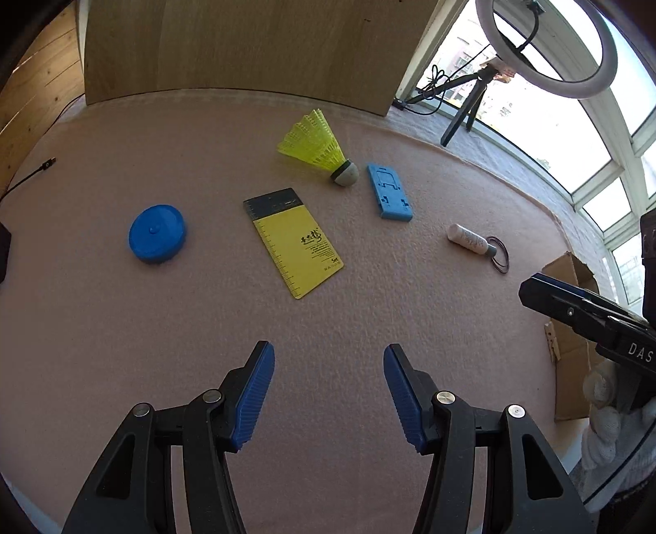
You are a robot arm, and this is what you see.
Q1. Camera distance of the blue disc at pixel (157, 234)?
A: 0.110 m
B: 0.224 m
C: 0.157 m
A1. C

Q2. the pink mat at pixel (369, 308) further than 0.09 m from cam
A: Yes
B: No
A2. A

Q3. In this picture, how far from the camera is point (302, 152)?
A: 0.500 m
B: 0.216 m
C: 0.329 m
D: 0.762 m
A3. B

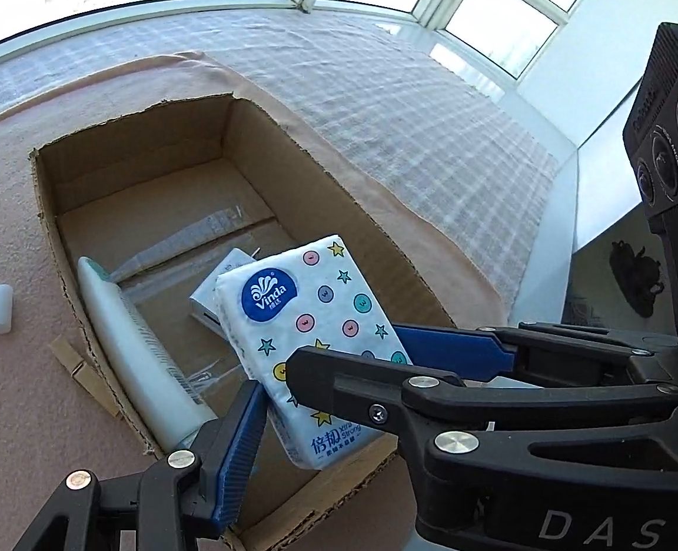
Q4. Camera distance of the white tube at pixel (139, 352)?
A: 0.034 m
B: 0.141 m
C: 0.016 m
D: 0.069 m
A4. B

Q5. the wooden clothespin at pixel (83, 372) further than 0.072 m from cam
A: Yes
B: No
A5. A

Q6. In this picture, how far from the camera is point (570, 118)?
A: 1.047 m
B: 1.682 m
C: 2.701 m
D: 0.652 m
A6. A

